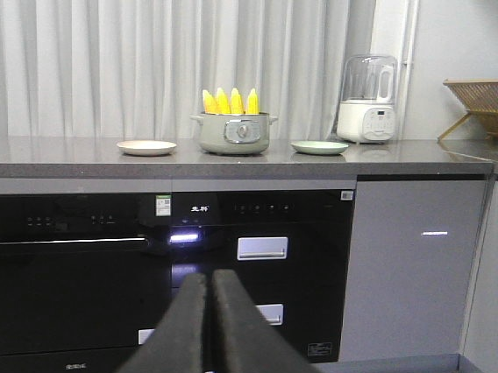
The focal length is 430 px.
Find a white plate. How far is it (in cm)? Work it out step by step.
Location: (140, 148)
Edges: (118, 147), (174, 147)
Span in the image = 174 - 118 = 56 px
Real span ~ 17.9 cm
Distance = focal length * real span / span in the image = 430 * 17.9 / 56 = 137.4 cm
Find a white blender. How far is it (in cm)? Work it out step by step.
Location: (366, 111)
Edges: (366, 55), (366, 142)
Span in the image = 142 - 55 = 87 px
Real span ~ 36.2 cm
Distance = focal length * real span / span in the image = 430 * 36.2 / 87 = 178.9 cm
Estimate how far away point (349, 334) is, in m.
1.53
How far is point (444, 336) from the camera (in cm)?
159.3
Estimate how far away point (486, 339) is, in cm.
150.1
